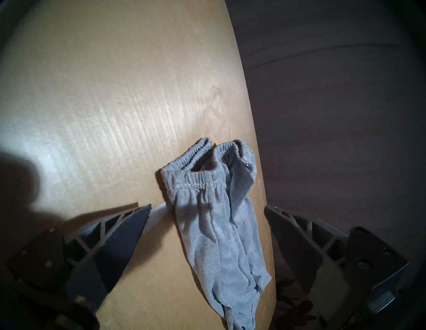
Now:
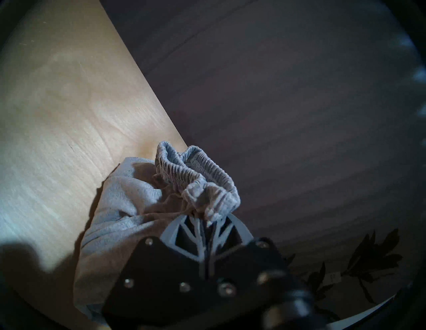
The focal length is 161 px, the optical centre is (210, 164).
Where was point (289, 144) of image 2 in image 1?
[331, 187]
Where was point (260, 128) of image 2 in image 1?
[312, 164]
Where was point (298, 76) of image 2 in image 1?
[362, 132]
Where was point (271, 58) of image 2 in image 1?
[345, 109]
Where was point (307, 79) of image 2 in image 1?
[368, 138]
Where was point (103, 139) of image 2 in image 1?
hidden
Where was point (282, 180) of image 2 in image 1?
[312, 215]
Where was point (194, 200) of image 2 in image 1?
moved
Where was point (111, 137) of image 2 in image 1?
hidden
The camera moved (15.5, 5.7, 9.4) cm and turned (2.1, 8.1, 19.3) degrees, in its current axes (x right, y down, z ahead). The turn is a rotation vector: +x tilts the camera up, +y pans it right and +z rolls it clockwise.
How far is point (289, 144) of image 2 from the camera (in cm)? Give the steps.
Match in image 1: (331, 187)
Lens distortion: too large to triangulate
Depth by eye ≈ 85.6 cm
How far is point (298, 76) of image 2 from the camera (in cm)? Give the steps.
Match in image 1: (362, 132)
Lens distortion: too large to triangulate
Depth by eye ≈ 69.8 cm
